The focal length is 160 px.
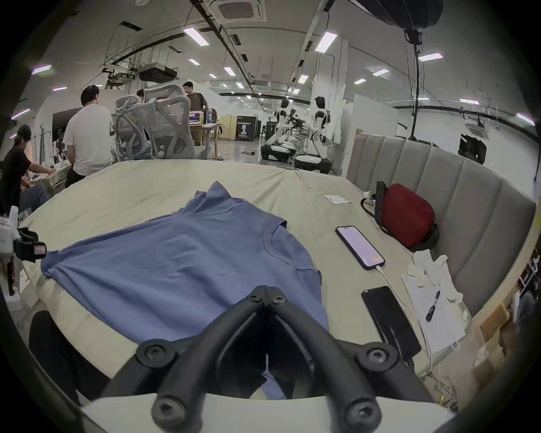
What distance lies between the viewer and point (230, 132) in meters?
5.939

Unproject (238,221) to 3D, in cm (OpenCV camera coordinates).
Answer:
(-8.1, 1.1, 39.8)

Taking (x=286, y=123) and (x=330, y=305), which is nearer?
(x=330, y=305)

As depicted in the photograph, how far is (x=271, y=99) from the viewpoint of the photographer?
18.151 feet

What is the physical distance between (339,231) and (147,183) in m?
0.780

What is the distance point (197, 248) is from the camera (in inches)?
11.24

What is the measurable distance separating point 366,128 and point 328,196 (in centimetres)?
274.8

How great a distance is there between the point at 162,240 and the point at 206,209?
0.162 metres

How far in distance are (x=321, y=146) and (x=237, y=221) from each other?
2880 mm

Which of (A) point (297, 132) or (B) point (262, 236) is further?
(A) point (297, 132)

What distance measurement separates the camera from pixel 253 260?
0.284 meters

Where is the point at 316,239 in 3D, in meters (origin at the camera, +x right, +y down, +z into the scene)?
(0.116, 0.058, 0.394)

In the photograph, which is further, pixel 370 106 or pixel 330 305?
pixel 370 106

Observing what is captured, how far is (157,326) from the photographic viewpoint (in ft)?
0.486

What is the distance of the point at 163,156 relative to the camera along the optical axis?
1030 millimetres

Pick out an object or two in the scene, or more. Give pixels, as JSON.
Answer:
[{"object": "padded grey headboard", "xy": [439, 181]}]

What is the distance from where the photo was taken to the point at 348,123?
8.364 ft

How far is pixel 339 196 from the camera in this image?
0.679 meters
